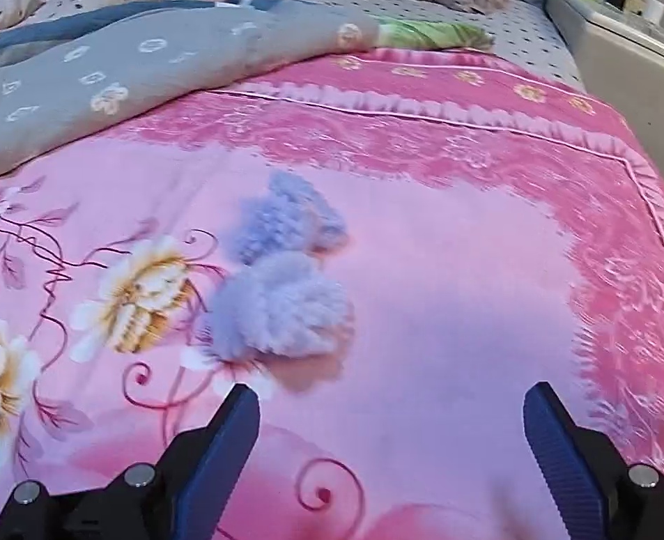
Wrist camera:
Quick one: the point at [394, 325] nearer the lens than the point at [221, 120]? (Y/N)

Y

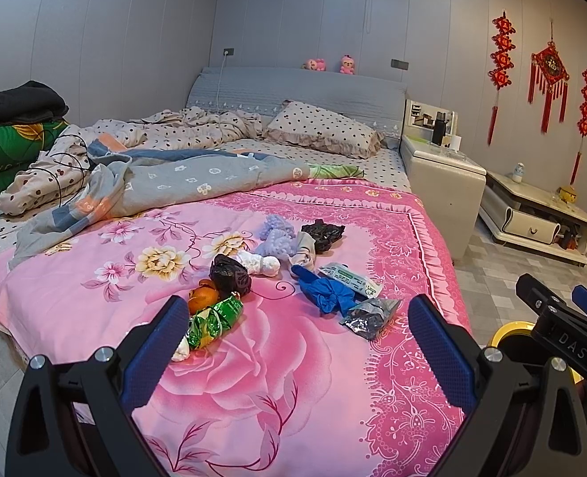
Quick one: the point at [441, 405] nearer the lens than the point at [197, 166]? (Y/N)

Y

